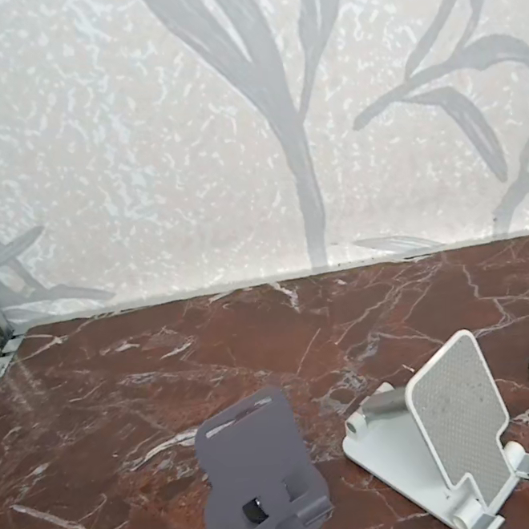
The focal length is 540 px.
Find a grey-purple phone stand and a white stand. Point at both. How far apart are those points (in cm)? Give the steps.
Grey-purple phone stand: at (271, 506), depth ≈ 32.0 cm
White stand: at (458, 463), depth ≈ 31.1 cm
Offset in the image plane ≈ 11.2 cm
Depth offset = 32.0 − 31.1 = 0.9 cm
Distance = √(offset in the image plane² + depth offset²) = √(11.2² + 0.9²) = 11.2 cm
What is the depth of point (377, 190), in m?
0.575
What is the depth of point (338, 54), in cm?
50.3
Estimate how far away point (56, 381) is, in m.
0.520
